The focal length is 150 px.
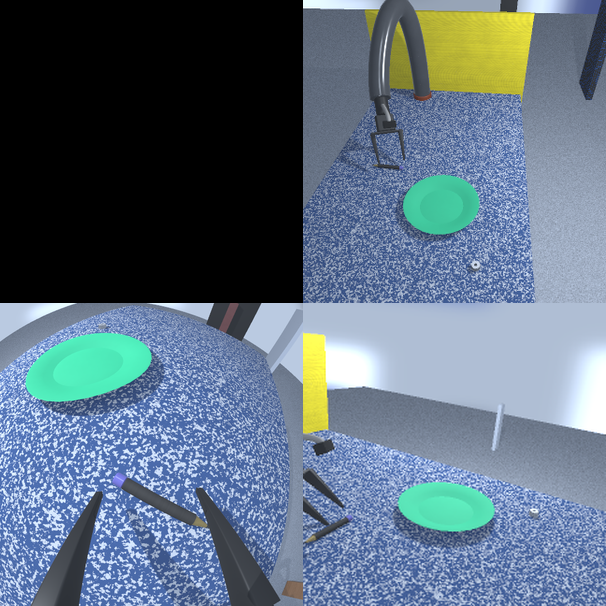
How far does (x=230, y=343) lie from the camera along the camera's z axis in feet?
1.374

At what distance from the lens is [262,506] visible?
172 millimetres

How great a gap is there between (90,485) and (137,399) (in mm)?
137

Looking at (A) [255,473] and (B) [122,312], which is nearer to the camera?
(A) [255,473]

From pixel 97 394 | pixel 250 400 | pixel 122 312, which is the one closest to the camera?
pixel 97 394

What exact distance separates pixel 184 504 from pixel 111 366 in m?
0.252

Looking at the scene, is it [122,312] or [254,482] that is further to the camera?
[122,312]

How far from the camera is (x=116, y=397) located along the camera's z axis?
210 millimetres

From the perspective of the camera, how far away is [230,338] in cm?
45.7

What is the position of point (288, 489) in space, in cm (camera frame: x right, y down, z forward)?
(24.9, 6.2, 19.1)

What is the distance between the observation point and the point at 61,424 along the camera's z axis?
0.180 meters

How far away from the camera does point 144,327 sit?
1.154 feet

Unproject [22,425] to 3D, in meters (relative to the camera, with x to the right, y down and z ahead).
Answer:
(-0.197, -0.044, 0.170)

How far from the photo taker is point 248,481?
184 mm

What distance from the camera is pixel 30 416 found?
17.8 cm

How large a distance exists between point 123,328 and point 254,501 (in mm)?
518

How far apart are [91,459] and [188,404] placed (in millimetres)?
163

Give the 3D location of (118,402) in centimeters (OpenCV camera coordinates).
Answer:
(-4.8, -7.6, 20.7)

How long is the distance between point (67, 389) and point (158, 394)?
0.144m

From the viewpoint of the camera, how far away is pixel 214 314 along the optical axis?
1362 millimetres

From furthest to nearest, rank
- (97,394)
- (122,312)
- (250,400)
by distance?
(122,312) → (250,400) → (97,394)

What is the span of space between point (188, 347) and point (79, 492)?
40.9 centimetres
